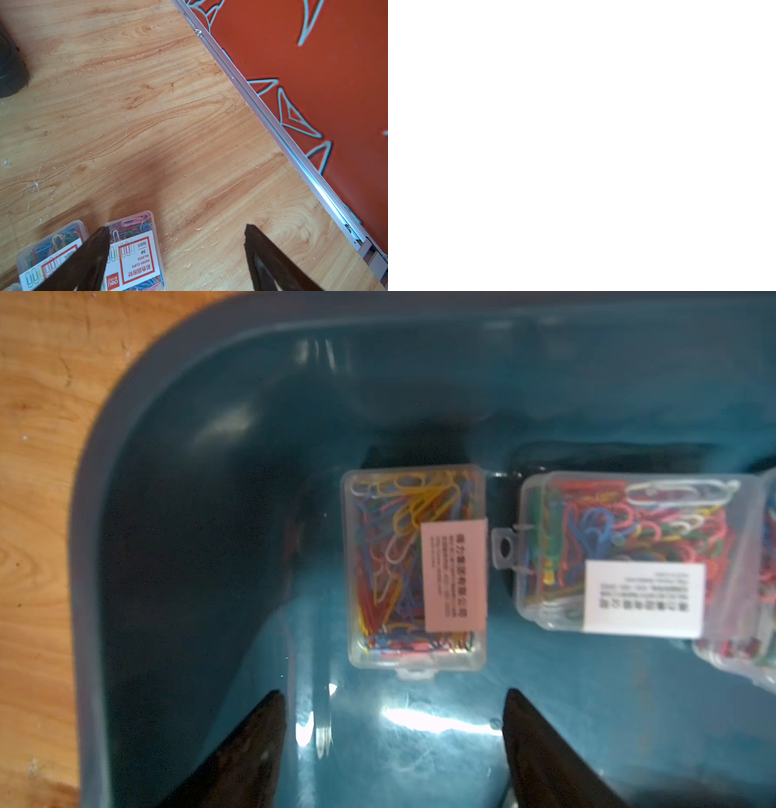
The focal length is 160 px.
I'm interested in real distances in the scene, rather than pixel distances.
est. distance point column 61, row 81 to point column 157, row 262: 25.0cm
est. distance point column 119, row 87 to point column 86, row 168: 11.9cm
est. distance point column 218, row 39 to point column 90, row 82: 30.9cm
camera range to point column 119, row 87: 23.4cm
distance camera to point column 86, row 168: 18.5cm
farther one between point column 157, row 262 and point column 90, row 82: point column 90, row 82
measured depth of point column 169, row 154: 21.9cm
